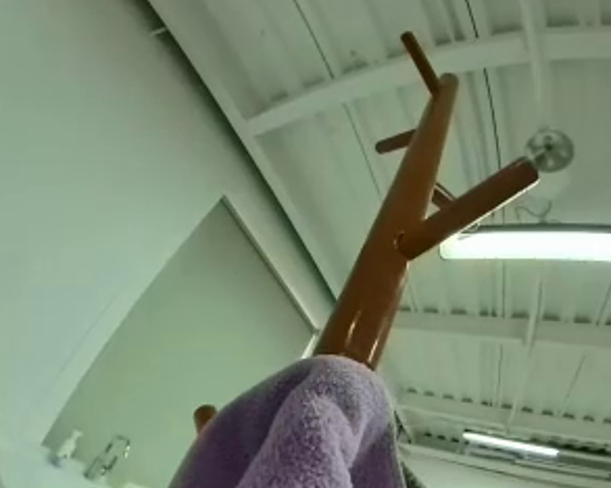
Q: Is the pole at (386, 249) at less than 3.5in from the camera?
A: Nope.
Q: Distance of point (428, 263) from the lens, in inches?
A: 86in.
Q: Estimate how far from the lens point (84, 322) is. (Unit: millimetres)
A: 1139mm.
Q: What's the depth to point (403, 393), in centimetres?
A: 354cm.
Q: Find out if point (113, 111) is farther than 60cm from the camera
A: Yep.
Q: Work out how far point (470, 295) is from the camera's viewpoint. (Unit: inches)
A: 87in.
